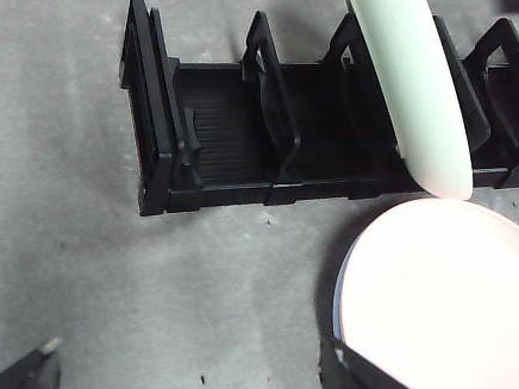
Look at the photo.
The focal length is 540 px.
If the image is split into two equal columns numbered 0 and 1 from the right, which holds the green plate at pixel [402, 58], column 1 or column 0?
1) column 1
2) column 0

2

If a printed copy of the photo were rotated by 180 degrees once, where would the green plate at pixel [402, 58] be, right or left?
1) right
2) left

2

